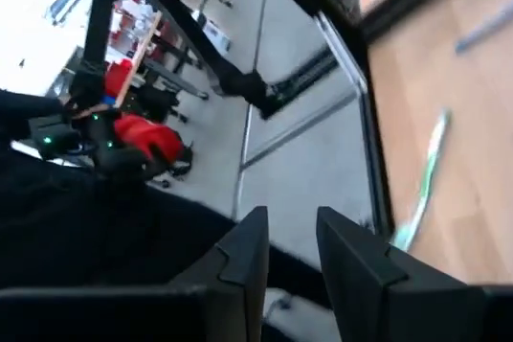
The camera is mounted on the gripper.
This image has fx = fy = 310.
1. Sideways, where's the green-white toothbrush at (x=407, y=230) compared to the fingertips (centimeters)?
right: 15.0 centimeters
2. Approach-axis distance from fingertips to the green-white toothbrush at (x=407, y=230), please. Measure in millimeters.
211 millimeters
